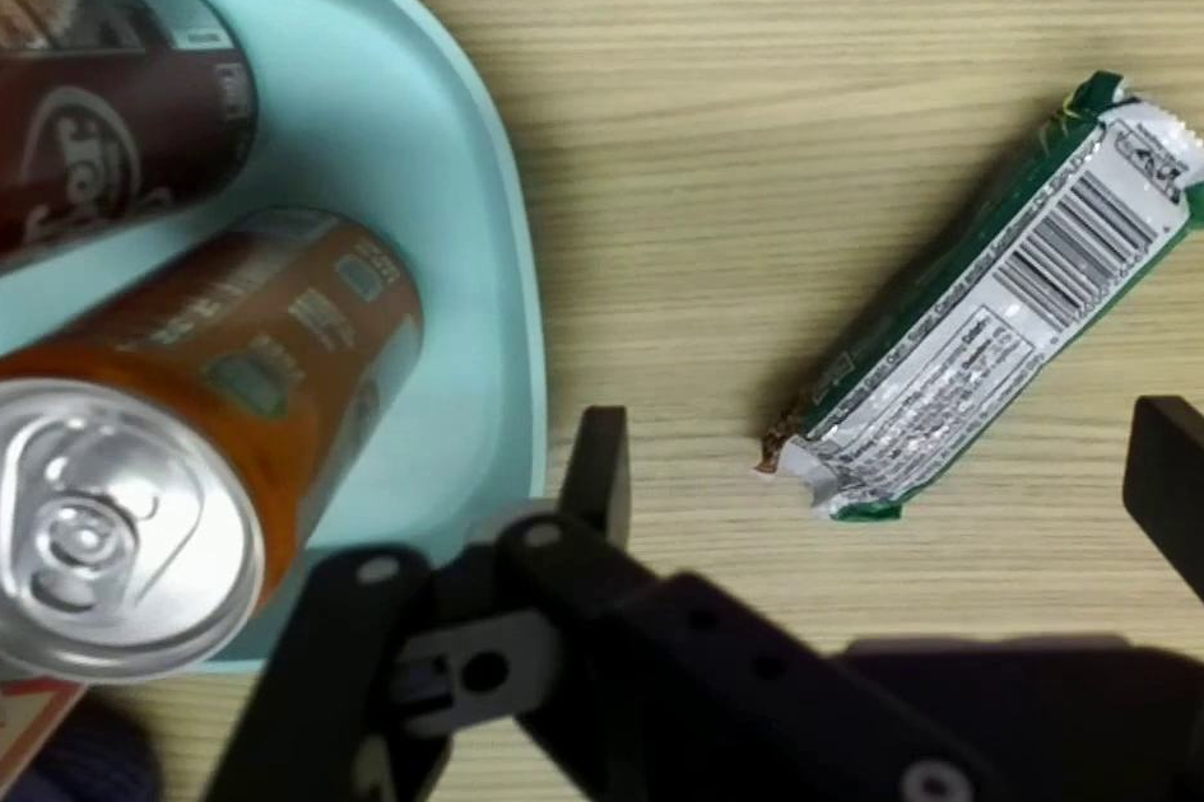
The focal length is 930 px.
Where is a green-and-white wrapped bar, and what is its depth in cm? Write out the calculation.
Location: (990, 311)
Edges: (810, 491), (1180, 121)
Span in pixels = √((1180 - 810)² + (491 - 121)²) = 523 px
Actual span ≈ 12.8 cm
Distance from the camera = focal length · actual span / span in pixels = 930 · 12.8 / 523 = 22.8 cm
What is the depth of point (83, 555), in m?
0.142
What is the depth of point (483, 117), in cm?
20.9
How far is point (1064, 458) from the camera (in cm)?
27.7
